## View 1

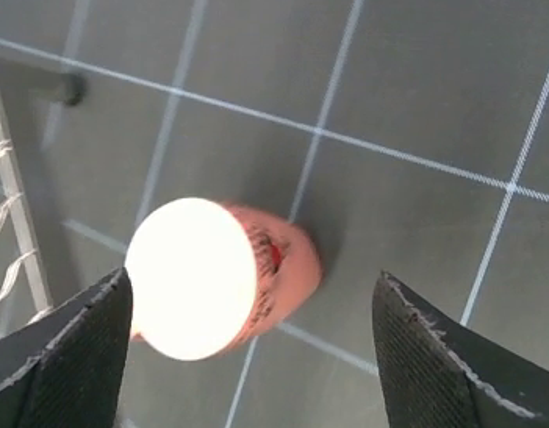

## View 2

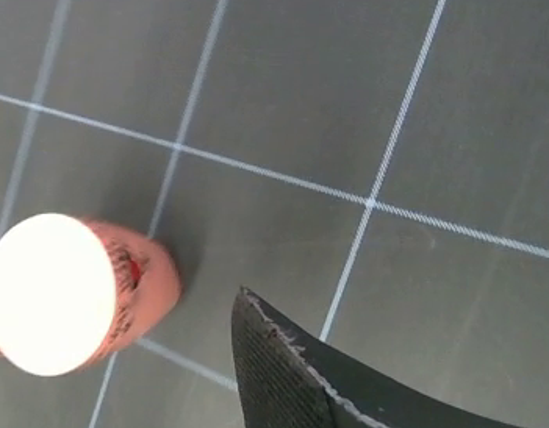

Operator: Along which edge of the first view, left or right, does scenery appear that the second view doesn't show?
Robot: left
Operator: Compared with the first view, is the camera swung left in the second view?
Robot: no
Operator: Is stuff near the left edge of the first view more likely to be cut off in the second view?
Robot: yes
